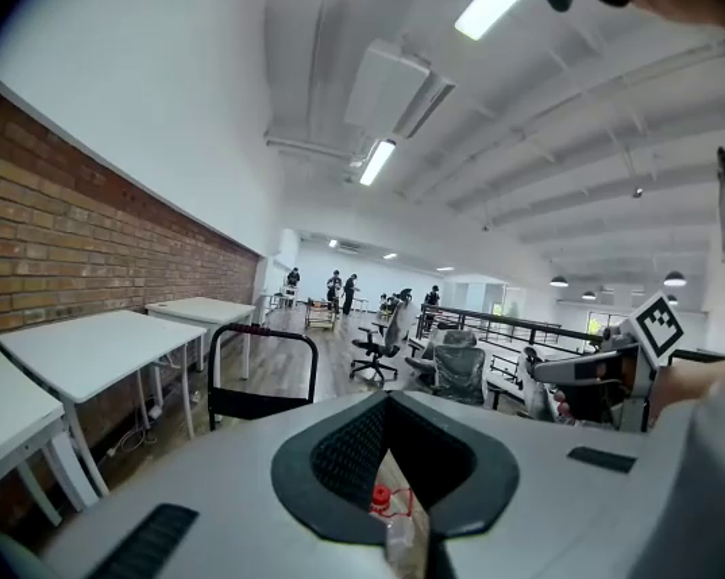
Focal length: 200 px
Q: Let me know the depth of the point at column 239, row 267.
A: 280.9 cm
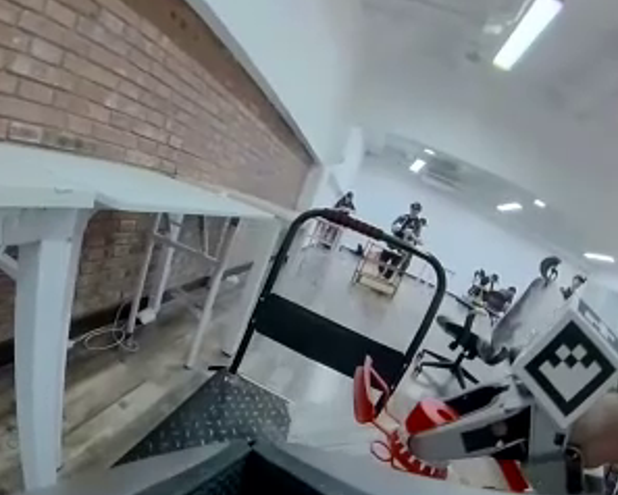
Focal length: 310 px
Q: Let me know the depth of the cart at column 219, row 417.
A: 79.9 cm
